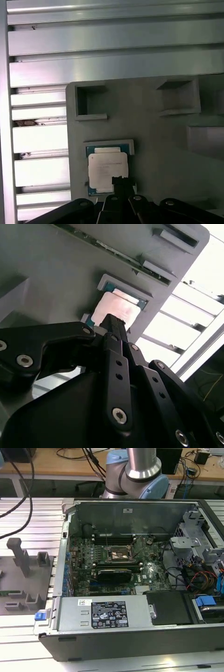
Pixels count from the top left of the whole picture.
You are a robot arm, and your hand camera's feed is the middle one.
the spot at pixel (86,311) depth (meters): 0.208
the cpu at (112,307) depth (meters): 0.193
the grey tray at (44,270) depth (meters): 0.186
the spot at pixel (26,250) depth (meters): 0.175
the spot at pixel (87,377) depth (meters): 0.084
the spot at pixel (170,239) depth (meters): 0.150
